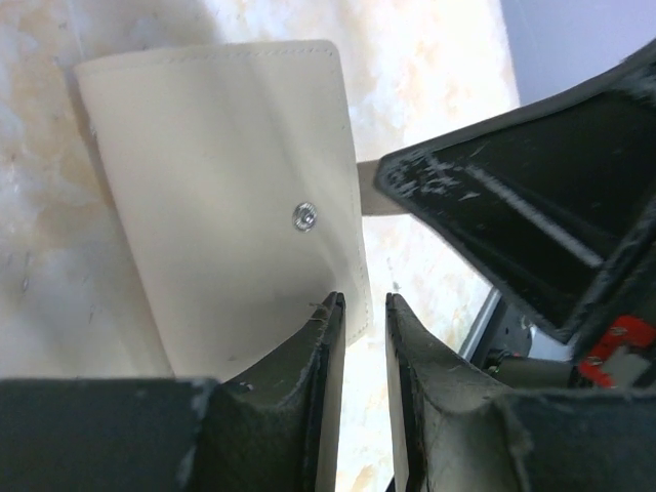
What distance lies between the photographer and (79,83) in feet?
0.389

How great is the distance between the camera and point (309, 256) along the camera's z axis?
146 millimetres

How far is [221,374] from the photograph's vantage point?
0.446 feet

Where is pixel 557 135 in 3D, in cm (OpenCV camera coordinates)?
(5.8, -2.8, 10.7)

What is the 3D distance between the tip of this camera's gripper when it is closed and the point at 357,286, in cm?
1.2

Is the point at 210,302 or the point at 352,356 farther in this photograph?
the point at 352,356

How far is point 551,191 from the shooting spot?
112mm

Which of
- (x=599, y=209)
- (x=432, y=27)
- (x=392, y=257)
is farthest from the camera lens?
(x=432, y=27)

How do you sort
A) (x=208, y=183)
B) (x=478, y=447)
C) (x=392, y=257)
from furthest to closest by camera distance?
(x=392, y=257), (x=208, y=183), (x=478, y=447)

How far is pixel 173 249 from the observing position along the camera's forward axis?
0.125 m

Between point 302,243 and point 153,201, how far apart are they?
1.80 inches

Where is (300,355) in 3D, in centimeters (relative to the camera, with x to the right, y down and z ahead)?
(-0.6, 2.3, 9.5)

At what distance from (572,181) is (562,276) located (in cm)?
2.5

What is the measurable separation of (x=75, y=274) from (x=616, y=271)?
136 millimetres

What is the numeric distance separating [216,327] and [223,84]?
0.225ft

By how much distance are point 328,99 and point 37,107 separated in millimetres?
79

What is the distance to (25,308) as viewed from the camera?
115 millimetres

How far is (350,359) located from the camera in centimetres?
21.3

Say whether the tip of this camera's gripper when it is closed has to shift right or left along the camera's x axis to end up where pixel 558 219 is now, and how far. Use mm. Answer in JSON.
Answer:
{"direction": "right", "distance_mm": 48}

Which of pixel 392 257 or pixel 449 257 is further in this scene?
pixel 449 257

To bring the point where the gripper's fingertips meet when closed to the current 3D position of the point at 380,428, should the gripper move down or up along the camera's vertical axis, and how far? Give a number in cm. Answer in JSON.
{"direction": "down", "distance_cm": 7.7}

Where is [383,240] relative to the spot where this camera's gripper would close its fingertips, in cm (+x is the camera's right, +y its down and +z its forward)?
(1.8, -2.2, 8.8)

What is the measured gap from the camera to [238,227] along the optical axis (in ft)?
0.432

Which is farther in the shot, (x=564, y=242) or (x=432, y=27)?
(x=432, y=27)

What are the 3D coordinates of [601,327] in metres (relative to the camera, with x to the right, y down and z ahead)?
(0.062, 0.019, 0.096)

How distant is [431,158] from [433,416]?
8.8cm

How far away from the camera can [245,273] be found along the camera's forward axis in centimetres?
13.5
